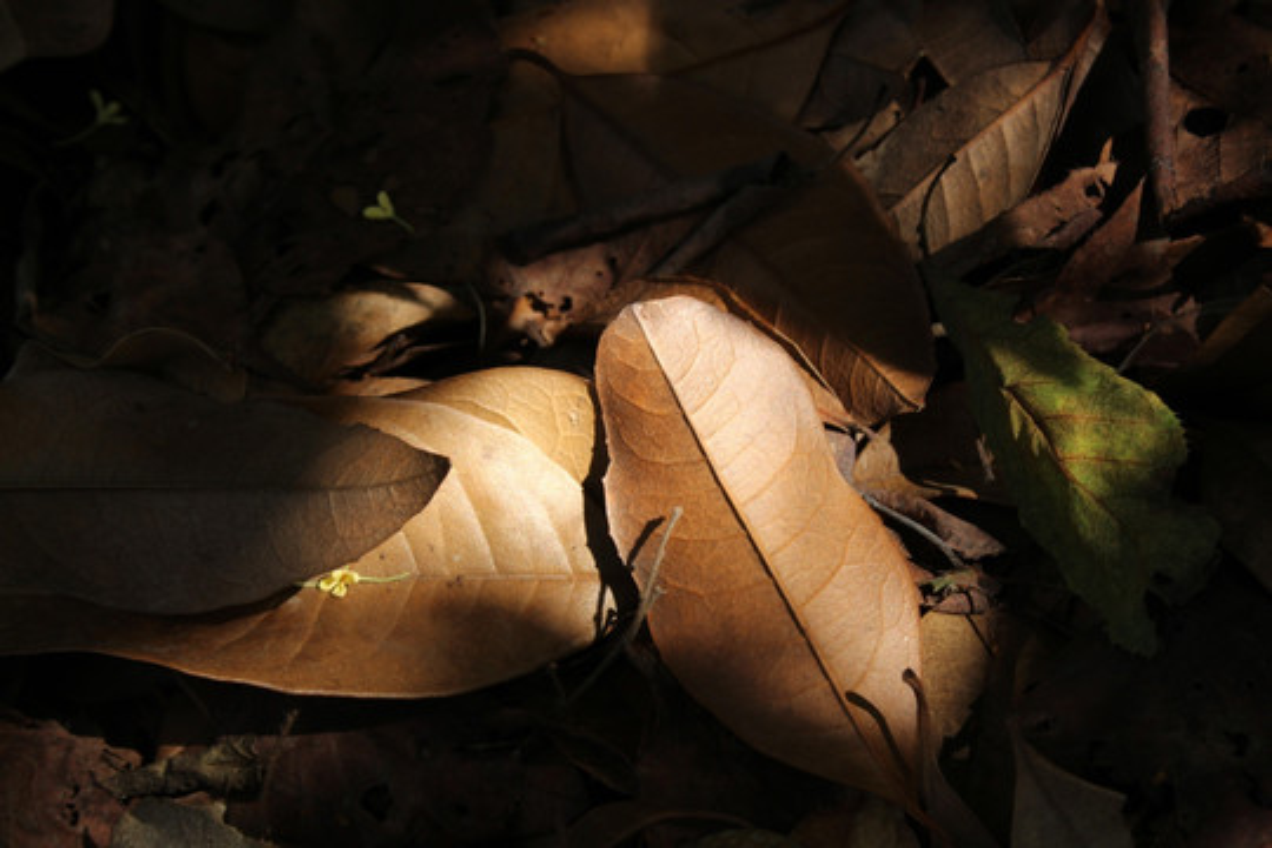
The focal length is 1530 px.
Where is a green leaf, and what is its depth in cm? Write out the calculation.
Pixel: (1080, 460)
Opposite edges: (943, 281), (1169, 597)
Size in pixels = √((1169 − 943)² + (597 − 281)²) = 388 px
True size ≈ 6.9 cm
Distance = focal length × true size / size in pixels = 1530 × 6.9 / 388 = 27.2 cm
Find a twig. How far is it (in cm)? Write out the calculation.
Pixel: (639, 210)
Opposite edges: (502, 250), (787, 163)
Size in pixels = √((787 − 502)² + (250 − 163)²) = 298 px
True size ≈ 6.3 cm
Distance = focal length × true size / size in pixels = 1530 × 6.3 / 298 = 32.3 cm
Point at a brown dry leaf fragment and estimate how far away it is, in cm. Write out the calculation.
Pixel: (757, 547)
Opposite edges: (639, 307), (898, 802)
Size in pixels = √((898 − 639)² + (802 − 307)²) = 559 px
True size ≈ 9.8 cm
Distance = focal length × true size / size in pixels = 1530 × 9.8 / 559 = 26.8 cm
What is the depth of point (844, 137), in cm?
33.8
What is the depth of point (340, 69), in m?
0.352
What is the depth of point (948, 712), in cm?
27.6
